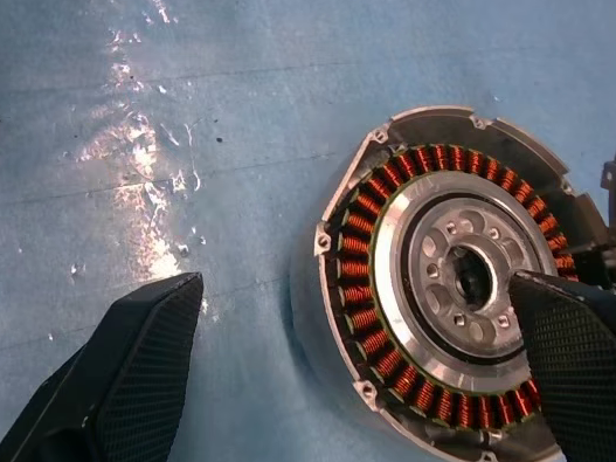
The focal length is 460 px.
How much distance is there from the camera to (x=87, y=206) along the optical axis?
12.9cm

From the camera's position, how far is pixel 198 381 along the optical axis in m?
0.126

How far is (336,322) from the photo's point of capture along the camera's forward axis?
118 mm

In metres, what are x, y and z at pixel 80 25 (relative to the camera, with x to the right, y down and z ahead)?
(-0.072, -0.065, 0.143)

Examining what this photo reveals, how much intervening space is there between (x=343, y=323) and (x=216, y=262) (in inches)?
1.70

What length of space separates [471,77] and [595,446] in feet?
0.544

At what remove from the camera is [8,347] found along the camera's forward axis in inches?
4.37

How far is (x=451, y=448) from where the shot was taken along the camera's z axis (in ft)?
0.371

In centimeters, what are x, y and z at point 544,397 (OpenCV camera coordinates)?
(4.6, 3.2, 8.8)

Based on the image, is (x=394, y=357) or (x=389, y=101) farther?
(x=389, y=101)

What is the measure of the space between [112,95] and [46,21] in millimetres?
30

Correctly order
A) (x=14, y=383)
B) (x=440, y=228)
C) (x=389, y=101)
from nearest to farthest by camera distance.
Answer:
(x=14, y=383) < (x=440, y=228) < (x=389, y=101)

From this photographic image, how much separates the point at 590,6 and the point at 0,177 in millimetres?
284

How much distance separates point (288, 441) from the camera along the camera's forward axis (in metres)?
0.130

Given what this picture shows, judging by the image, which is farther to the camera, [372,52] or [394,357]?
[372,52]

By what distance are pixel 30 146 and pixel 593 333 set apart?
0.463 feet

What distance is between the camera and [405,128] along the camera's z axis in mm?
137

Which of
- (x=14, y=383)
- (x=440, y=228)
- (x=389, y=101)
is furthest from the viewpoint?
(x=389, y=101)

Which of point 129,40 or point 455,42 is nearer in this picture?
point 129,40

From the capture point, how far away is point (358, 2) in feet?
0.621

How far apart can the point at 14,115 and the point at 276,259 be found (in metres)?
0.086

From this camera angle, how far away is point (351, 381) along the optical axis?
110mm

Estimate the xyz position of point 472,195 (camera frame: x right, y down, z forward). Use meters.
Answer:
(0.049, -0.010, 0.138)
